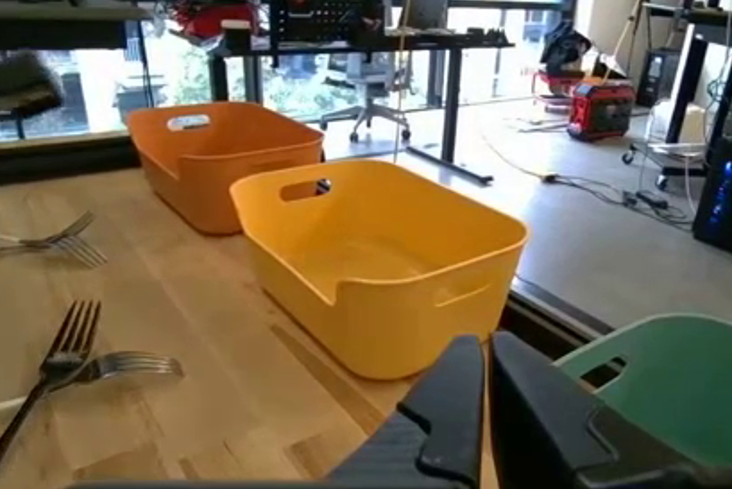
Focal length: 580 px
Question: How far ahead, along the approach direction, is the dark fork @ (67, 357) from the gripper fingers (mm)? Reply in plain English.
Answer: 211 mm from the fingertips.

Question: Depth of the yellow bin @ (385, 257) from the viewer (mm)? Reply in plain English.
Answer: 498 mm.

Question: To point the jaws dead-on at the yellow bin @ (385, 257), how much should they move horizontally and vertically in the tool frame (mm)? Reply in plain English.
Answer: The gripper should go 48 mm left and 118 mm down.

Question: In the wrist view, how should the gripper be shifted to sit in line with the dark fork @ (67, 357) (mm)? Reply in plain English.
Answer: That's 232 mm left and 124 mm down.

